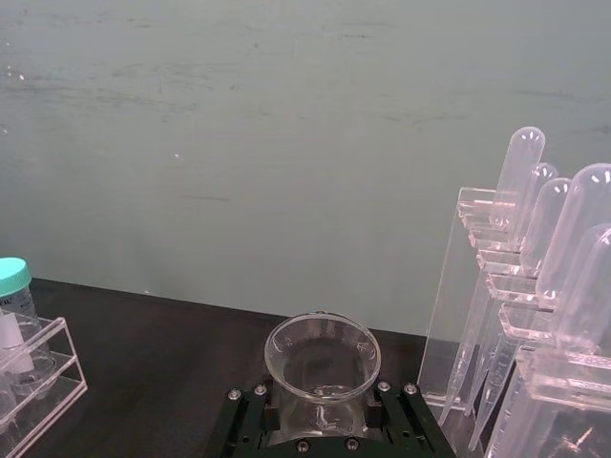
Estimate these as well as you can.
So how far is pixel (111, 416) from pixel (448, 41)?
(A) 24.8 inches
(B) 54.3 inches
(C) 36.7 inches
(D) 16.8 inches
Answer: A
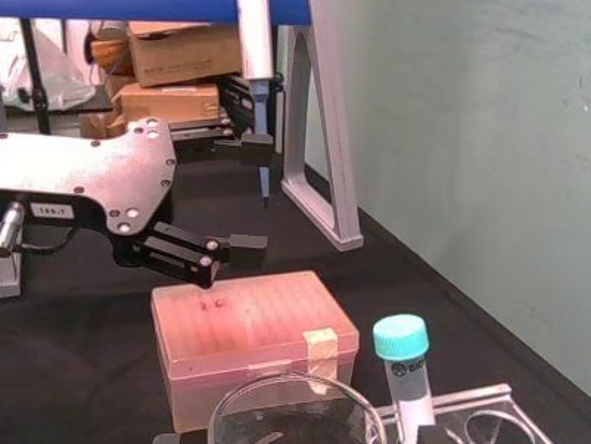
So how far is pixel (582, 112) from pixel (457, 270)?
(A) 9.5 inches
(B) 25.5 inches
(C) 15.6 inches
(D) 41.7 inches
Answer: C
